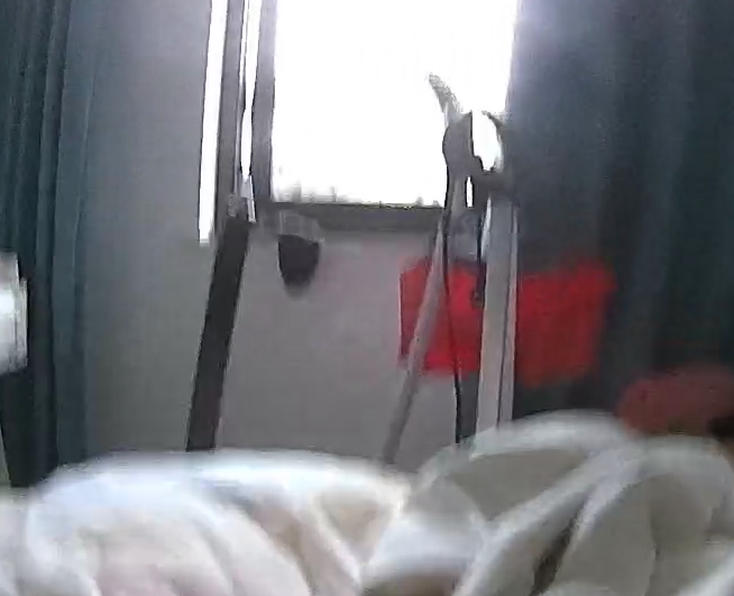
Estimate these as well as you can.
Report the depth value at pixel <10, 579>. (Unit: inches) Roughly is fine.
I'd estimate 20 inches.
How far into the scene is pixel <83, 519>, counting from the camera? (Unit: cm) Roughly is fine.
Approximately 61 centimeters.
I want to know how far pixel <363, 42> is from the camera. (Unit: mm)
Estimated at 1862 millimeters.
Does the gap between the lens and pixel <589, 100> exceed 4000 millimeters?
no
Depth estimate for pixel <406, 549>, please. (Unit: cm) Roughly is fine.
That's 55 centimeters.
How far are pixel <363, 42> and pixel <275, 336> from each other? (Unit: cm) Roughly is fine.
That's roughly 70 centimeters.
